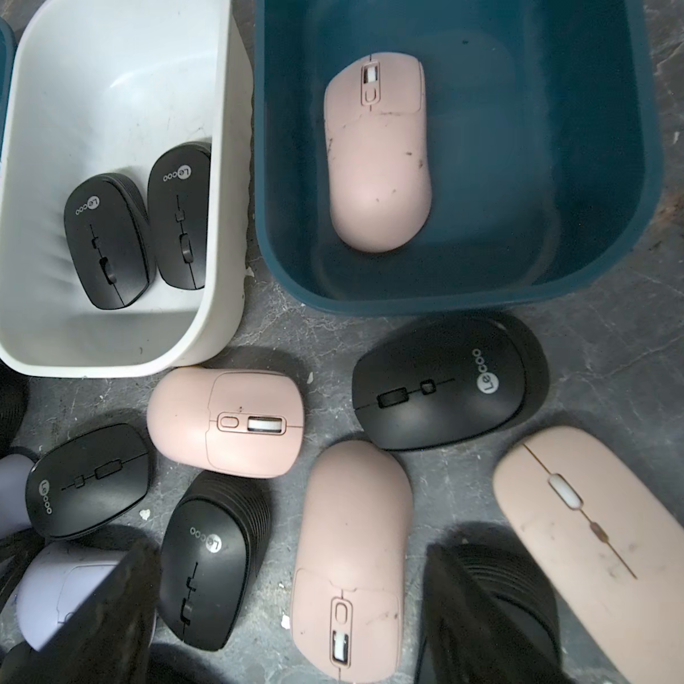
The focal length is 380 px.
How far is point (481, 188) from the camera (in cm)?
22.2
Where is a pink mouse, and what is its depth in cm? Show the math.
Pixel: (351, 561)
Endpoints: (296, 556), (404, 565)
Apparent size = √((404 − 296)² + (565 − 556)²) = 108 px
Real size ≈ 5.4 cm
Distance from the camera = focal length × real size ÷ apparent size = 380 × 5.4 ÷ 108 = 19.0 cm
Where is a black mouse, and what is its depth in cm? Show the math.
Pixel: (212, 561)
Endpoints: (178, 638), (239, 477)
Apparent size = √((239 − 178)² + (638 − 477)²) = 172 px
Real size ≈ 9.6 cm
Distance from the camera = focal length × real size ÷ apparent size = 380 × 9.6 ÷ 172 = 21.2 cm
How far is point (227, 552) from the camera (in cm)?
21.2
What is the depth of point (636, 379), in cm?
19.1
